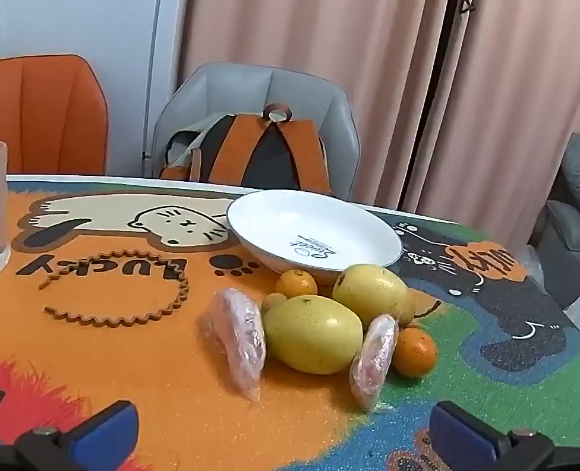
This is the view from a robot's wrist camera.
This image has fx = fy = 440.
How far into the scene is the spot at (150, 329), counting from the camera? 36.2 centimetres
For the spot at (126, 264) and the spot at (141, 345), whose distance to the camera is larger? the spot at (126, 264)
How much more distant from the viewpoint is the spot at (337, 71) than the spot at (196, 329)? 128.4 centimetres
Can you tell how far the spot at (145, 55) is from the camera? 111.6 centimetres
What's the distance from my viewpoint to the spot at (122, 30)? 106.6 centimetres
